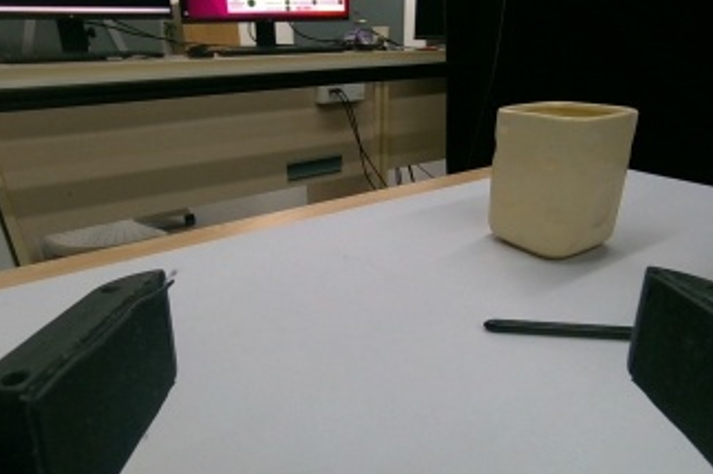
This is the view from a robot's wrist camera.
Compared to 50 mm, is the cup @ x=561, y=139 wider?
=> Yes
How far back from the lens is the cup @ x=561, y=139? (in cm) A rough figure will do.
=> Approximately 33 cm.
